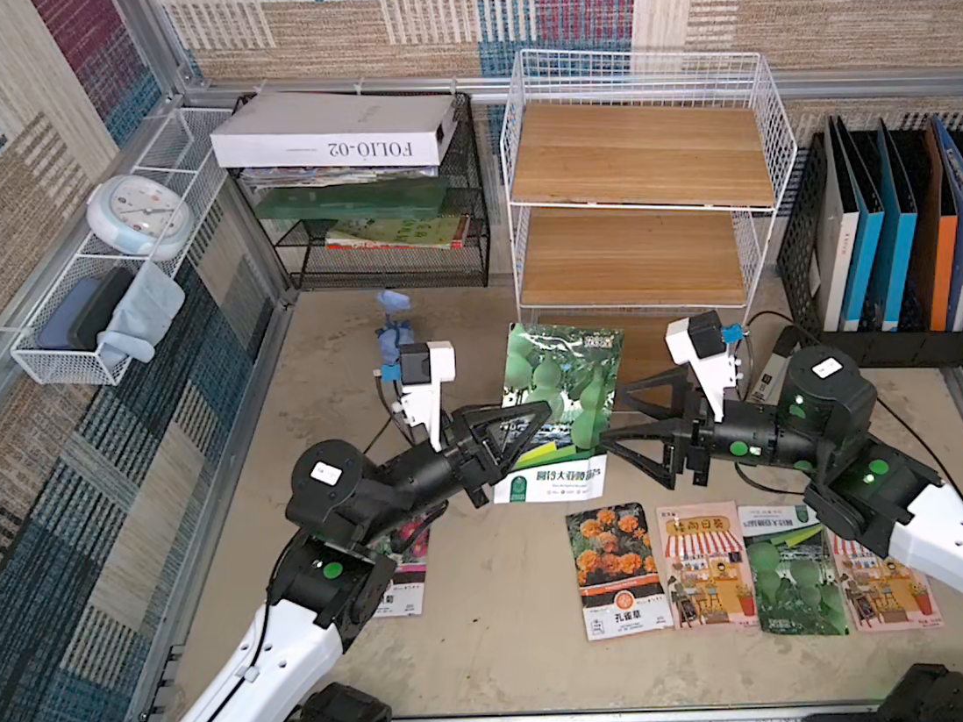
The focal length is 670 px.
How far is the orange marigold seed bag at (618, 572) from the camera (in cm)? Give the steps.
Opposite edges: (576, 580), (660, 563)
Physical size ≈ 11.5 cm
Size in the image = √((660 - 576)² + (580 - 563)²) = 86 px
Distance from the camera = focal length · physical size / size in the image = 670 · 11.5 / 86 = 89.6 cm
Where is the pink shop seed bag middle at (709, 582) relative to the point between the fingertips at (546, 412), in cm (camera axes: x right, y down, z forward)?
20.3, 25.0, 24.4
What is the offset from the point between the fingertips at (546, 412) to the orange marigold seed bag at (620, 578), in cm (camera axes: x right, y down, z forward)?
8.6, 24.5, 24.6
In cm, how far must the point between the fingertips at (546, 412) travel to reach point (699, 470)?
15.1
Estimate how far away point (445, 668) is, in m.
0.816
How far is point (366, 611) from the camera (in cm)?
55.4
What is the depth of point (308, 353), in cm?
113.9
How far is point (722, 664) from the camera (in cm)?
82.1
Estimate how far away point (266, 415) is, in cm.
106.1
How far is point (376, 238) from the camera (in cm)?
99.9
